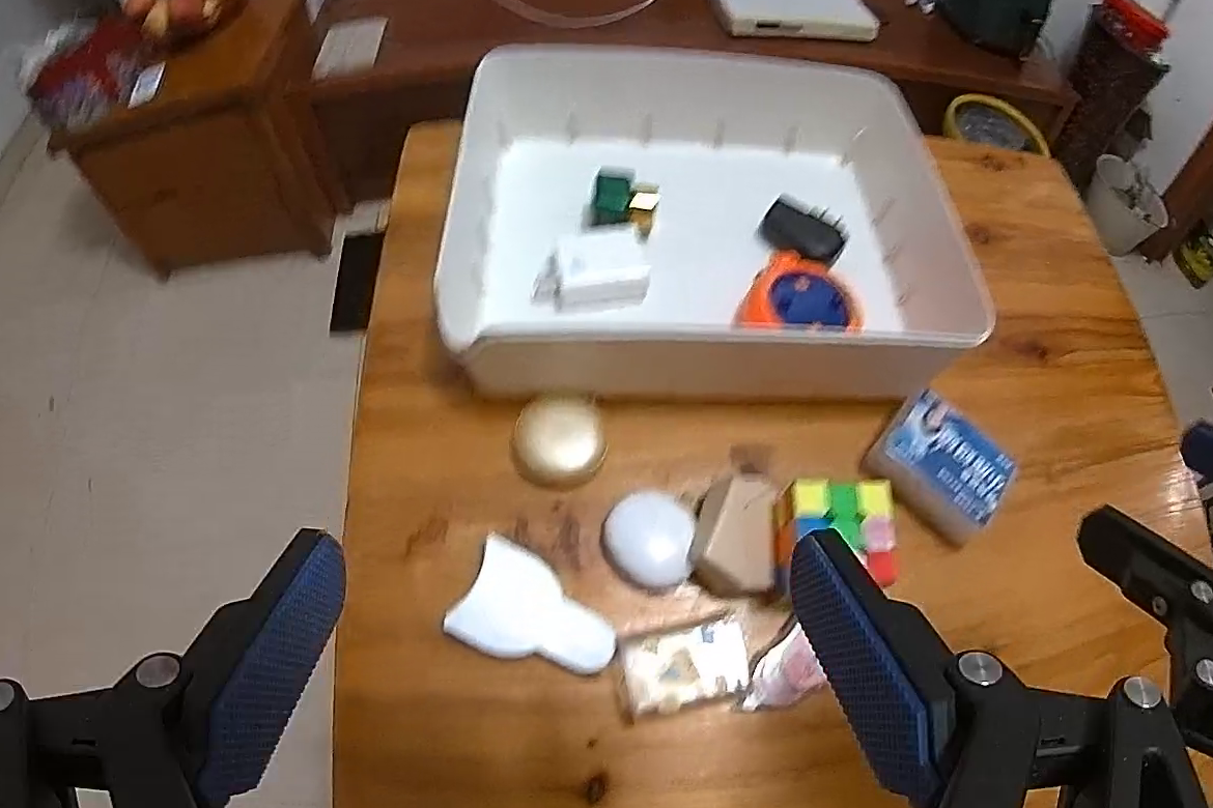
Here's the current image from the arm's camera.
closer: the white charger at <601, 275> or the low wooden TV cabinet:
The white charger.
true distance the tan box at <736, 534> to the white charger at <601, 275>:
17 centimetres.
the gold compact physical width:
5 centimetres.
